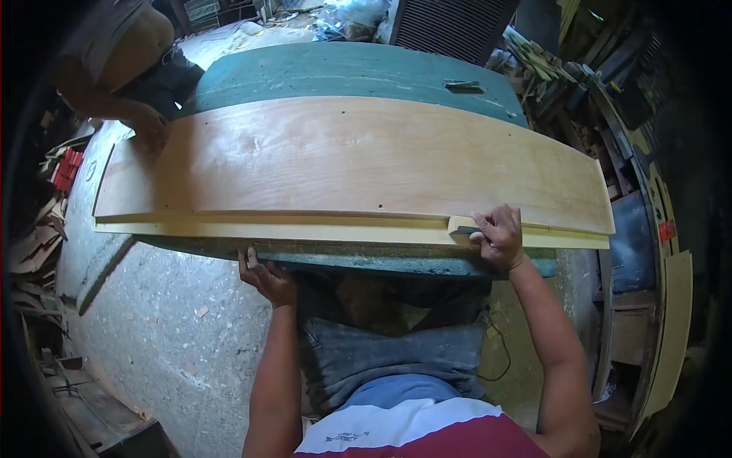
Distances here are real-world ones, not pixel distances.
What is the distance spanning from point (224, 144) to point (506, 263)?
665 mm

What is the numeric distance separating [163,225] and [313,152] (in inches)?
16.02

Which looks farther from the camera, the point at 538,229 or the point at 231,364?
the point at 231,364

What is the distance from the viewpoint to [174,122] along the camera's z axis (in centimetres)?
44.8

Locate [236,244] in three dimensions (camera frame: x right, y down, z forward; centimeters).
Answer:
(-27.4, 0.8, 44.3)

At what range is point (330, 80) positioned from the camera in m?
0.568

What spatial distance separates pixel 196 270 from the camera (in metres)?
1.039

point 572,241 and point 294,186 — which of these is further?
point 572,241

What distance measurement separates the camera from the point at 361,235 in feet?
1.475

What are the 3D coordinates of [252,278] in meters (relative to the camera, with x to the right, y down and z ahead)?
(-0.243, 0.081, 0.456)

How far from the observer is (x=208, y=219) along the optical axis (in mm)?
416

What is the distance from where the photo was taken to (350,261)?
1.499ft

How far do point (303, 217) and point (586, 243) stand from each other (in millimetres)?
816

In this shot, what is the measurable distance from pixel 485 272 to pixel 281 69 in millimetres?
825

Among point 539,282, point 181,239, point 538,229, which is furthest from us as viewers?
point 538,229

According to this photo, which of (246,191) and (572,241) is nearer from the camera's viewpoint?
(246,191)

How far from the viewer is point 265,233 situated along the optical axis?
43.4 cm

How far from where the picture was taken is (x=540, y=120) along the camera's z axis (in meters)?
1.384

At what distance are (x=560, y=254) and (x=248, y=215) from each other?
5.851ft

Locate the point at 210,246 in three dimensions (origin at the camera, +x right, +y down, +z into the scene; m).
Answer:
(-0.344, 0.013, 0.436)

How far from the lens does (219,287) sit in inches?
40.95

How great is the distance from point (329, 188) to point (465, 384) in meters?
0.541

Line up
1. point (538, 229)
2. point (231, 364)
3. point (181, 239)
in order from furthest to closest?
point (231, 364), point (538, 229), point (181, 239)
